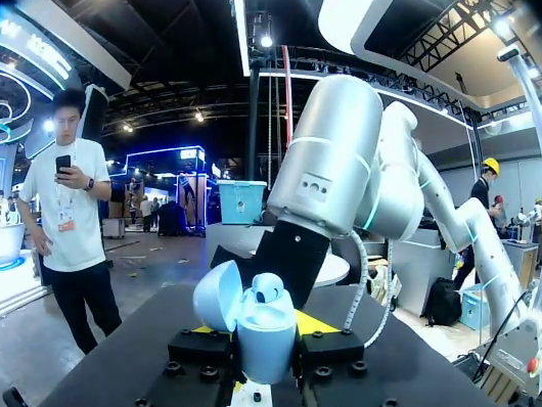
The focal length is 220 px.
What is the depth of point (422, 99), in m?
2.889
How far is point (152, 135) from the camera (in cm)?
560.3
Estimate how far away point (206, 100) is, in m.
4.607
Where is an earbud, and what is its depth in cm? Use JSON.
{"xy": [268, 287], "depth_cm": 9.7}
